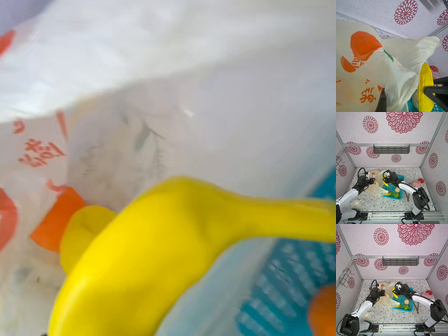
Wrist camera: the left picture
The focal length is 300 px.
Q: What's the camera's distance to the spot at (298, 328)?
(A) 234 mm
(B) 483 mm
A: A
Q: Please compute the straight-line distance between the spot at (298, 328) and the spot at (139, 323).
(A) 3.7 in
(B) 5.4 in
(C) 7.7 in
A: C
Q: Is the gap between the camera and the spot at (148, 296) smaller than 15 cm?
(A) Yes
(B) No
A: A
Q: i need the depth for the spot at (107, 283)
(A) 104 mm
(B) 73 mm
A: B
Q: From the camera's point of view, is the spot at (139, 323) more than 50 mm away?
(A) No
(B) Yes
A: B
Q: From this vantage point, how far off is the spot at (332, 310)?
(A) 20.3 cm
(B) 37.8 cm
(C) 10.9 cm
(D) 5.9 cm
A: A
